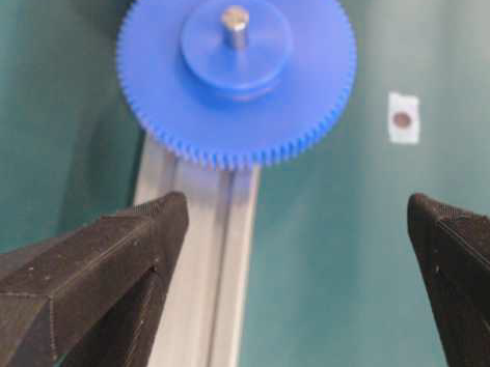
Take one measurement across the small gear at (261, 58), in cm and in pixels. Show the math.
True span ≈ 12.1 cm
Edges: (120, 79), (354, 45)
Apparent span = √((354 − 120)² + (79 − 45)²) = 236 px
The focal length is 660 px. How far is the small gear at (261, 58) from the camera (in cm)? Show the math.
Distance = focal length × true span ÷ apparent span = 660 × 12.1 ÷ 236 = 33.8 cm
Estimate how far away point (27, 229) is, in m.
0.35
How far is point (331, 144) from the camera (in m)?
0.39
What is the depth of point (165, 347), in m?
0.32
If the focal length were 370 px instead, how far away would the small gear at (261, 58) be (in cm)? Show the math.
Distance = focal length × true span ÷ apparent span = 370 × 12.1 ÷ 236 = 19.0 cm
